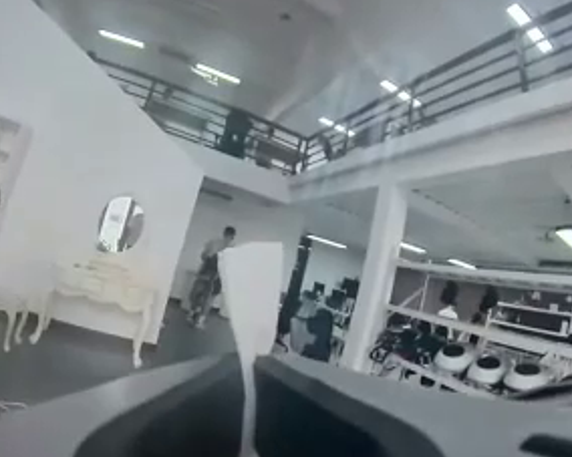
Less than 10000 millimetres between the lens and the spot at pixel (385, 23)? Yes.
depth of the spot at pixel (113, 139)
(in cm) ~275.4 centimetres.
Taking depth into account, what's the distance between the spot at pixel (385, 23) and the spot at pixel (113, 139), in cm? ~502.7 centimetres.
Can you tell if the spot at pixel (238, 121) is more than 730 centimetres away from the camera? No.
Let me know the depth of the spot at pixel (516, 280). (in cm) ~191.5 centimetres.
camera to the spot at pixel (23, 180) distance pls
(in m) ~2.314 metres.
